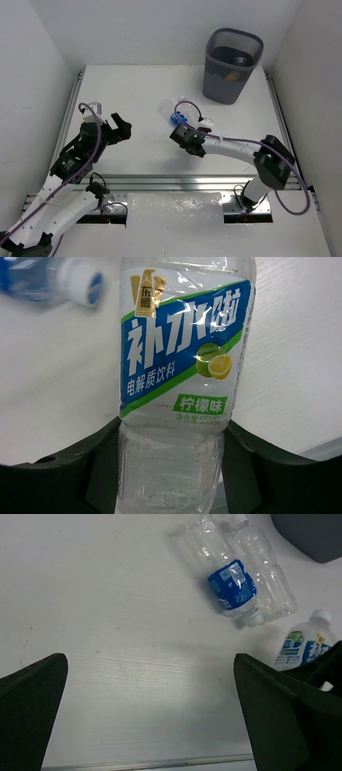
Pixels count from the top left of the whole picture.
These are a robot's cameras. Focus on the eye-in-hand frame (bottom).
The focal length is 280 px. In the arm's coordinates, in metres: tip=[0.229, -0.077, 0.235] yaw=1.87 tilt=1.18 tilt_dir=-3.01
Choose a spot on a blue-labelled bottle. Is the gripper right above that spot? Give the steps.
Blue-labelled bottle: pixel (231, 588)
Going straight down, the gripper lands at: (88, 685)
Offset right in the picture: about 0.208 m
Offset up in the picture: about 0.152 m
Picture right, in the arm's axes = (cos(yaw), sin(yaw)) = (cos(1.87), sin(1.87)) = (-0.295, 0.956)
Picture up, in the arm's axes = (-sin(yaw), cos(yaw)) = (-0.956, -0.295)
Move = offset right * picture right + offset up * picture up = 0.208 * (-0.295, 0.956) + 0.152 * (-0.956, -0.295) = (-0.207, 0.154) m
New position = tip + move = (0.229, -0.077) + (-0.207, 0.154) = (0.022, 0.077) m
Distance to move = sqrt((-0.207)^2 + 0.154^2) = 0.258 m
Lined up (within 0.02 m)? 0.258 >= 0.02, so no
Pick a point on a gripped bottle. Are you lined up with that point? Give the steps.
Gripped bottle: pixel (300, 647)
Going straight down, the gripper lands at: (88, 685)
Offset right in the picture: about 0.282 m
Offset up in the picture: about 0.053 m
Picture right, in the arm's axes = (cos(yaw), sin(yaw)) = (cos(1.87), sin(1.87)) = (-0.295, 0.956)
Picture up, in the arm's axes = (-sin(yaw), cos(yaw)) = (-0.956, -0.295)
Move = offset right * picture right + offset up * picture up = 0.282 * (-0.295, 0.956) + 0.053 * (-0.956, -0.295) = (-0.134, 0.254) m
New position = tip + move = (0.229, -0.077) + (-0.134, 0.254) = (0.095, 0.177) m
Distance to move = sqrt((-0.134)^2 + 0.254^2) = 0.287 m
Lined up (within 0.02 m)? 0.287 >= 0.02, so no
